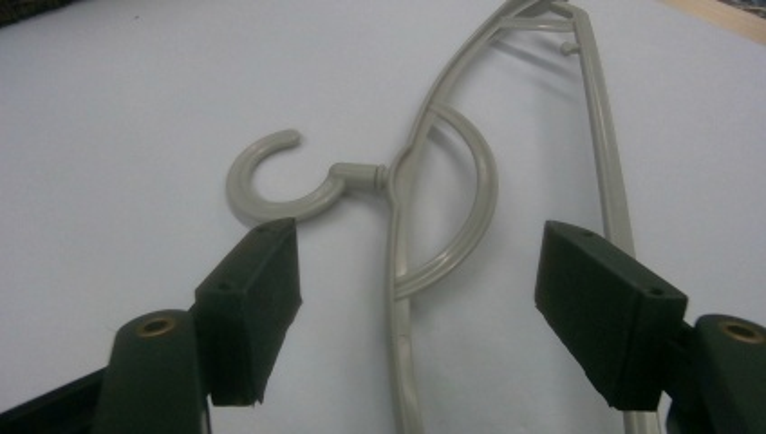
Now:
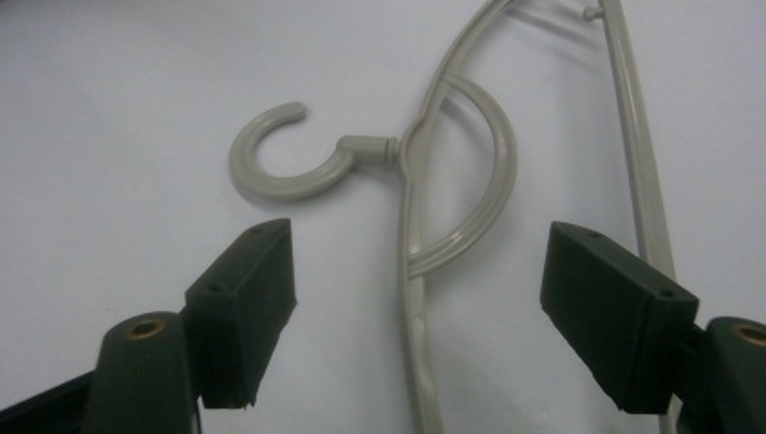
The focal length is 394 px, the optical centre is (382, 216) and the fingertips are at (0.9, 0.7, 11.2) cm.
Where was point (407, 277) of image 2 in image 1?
[393, 299]
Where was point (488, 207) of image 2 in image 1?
[473, 228]
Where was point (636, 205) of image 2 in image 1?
[608, 228]
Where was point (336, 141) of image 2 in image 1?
[329, 168]
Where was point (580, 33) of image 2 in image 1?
[560, 65]
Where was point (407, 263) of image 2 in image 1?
[394, 285]
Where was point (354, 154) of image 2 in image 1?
[346, 180]
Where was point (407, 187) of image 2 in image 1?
[395, 211]
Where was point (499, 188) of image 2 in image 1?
[482, 211]
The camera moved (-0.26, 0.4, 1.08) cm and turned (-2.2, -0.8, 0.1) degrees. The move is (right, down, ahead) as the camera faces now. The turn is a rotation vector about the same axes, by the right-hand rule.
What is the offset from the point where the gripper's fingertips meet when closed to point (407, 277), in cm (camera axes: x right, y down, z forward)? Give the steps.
Match in image 1: (393, 299)
Lens distortion: small
With the camera's turn undone = (393, 299) rotated by (2.2, 0.8, -0.1) degrees = (399, 283)
Parallax in x = 399 - 407 = -8 px, too small to triangulate
Depth ≈ 15.1 cm
Right of the camera = (x - centre x) * depth / focal length = (407 - 382) * 15.1 / 394 = 1.0 cm
Down from the camera = (y - centre y) * depth / focal length = (277 - 216) * 15.1 / 394 = 2.3 cm
From the fingertips = (right, down, depth) - fingertips = (1.0, 2.3, 15.1) - (0.9, 0.7, 11.2) = (0.1, 1.6, 3.9) cm
Between the fingers? no
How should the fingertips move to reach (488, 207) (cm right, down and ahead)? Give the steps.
Match in image 1: (473, 228)
Lens distortion: small
With the camera's turn undone = (473, 228) rotated by (2.2, 0.8, -0.1) degrees = (479, 213)
Parallax in x = 479 - 488 = -9 px, too small to triangulate
Depth ≈ 16.2 cm
Right of the camera = (x - centre x) * depth / focal length = (488 - 382) * 16.2 / 394 = 4.4 cm
Down from the camera = (y - centre y) * depth / focal length = (207 - 216) * 16.2 / 394 = -0.4 cm
From the fingertips = (right, down, depth) - fingertips = (4.4, -0.4, 16.2) - (0.9, 0.7, 11.2) = (3.5, -1.1, 5.0) cm
Between the fingers? no
